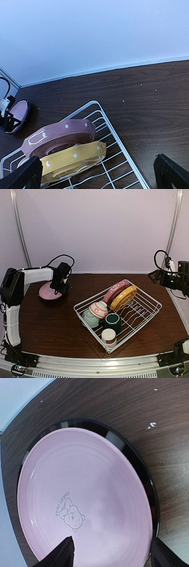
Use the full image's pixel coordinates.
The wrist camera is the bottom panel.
To be in line with the light pink plate near (80, 496), the fingertips should slide 3.8 cm left.
Lining up the fingers on the black dish near (143, 476) means moving them 2.6 cm right and 4.1 cm up.
The vertical component of the light pink plate near (80, 496)'s offset from the gripper axis, in the wrist image, is 0.2 cm up.
Along the gripper's pointing direction, the black dish near (143, 476) lies ahead of the fingertips by 3.9 cm.
